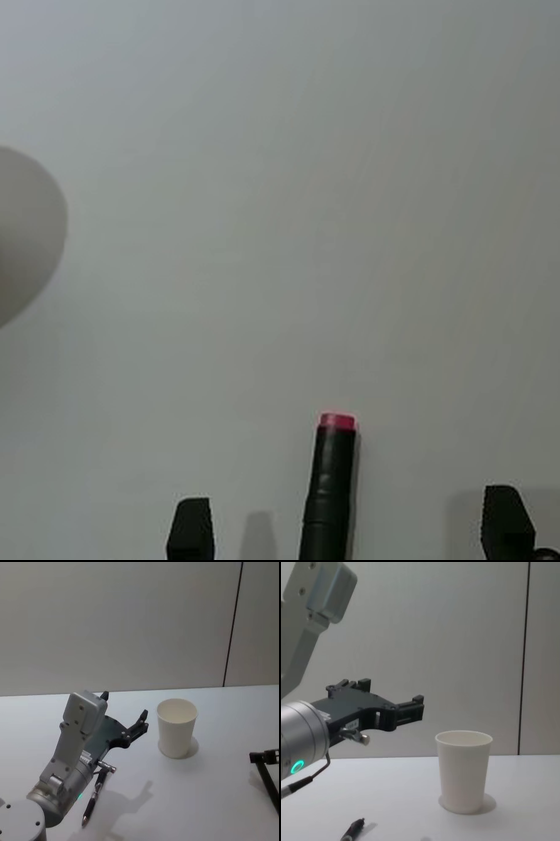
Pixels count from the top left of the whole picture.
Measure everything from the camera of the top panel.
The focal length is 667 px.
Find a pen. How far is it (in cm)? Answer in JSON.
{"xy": [321, 529], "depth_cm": 21.1}
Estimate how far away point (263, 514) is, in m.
0.227
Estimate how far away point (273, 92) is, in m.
0.294
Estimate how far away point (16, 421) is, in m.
0.240
